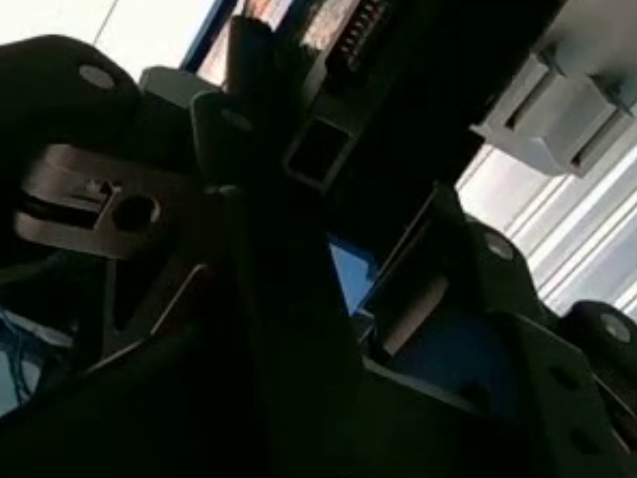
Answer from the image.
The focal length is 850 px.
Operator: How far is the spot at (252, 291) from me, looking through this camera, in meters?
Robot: 0.087 meters
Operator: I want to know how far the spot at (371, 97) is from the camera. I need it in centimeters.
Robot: 12.5 centimeters
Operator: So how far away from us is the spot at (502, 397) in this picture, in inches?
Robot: 3.9 inches
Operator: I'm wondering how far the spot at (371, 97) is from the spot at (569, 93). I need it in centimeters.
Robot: 27.6 centimeters
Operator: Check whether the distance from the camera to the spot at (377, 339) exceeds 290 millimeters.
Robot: No
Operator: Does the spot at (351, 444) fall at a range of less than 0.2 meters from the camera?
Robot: Yes
